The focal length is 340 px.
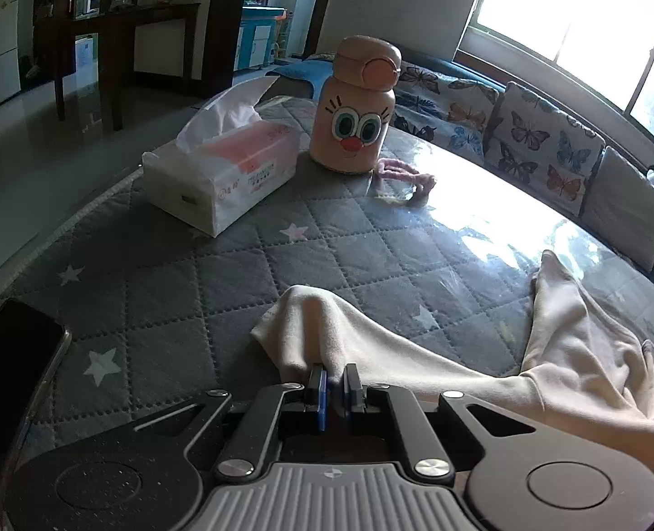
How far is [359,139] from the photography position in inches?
13.05

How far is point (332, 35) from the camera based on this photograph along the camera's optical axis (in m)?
1.64

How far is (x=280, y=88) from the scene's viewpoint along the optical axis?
116.2 cm

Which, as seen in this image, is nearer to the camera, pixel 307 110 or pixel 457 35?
pixel 307 110

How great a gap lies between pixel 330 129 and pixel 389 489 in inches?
13.16

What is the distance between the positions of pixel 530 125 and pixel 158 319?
1.76 metres

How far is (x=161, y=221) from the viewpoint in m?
0.26

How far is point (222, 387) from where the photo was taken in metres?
0.18

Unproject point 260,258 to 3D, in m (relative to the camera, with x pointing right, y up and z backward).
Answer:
(-0.051, 0.006, -0.252)

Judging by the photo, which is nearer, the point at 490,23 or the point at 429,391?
the point at 429,391

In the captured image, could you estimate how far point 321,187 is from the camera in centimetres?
33.8

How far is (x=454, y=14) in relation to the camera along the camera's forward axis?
134.5cm

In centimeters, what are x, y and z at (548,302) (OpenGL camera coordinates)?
(21.8, -3.3, -27.9)

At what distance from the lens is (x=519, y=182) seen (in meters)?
1.43

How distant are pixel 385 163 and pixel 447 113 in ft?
4.28

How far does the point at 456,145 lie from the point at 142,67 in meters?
2.51

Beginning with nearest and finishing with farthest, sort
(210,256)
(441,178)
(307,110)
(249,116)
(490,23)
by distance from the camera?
(210,256), (249,116), (441,178), (307,110), (490,23)

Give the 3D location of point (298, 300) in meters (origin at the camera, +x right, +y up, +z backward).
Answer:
(-0.016, -0.020, -0.194)

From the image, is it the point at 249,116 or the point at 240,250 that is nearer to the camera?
the point at 240,250

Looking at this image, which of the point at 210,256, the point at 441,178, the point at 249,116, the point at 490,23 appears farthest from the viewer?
the point at 490,23

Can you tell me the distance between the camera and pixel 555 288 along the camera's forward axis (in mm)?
297

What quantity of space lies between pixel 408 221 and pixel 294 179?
0.12 metres

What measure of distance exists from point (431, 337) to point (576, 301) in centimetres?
19.3
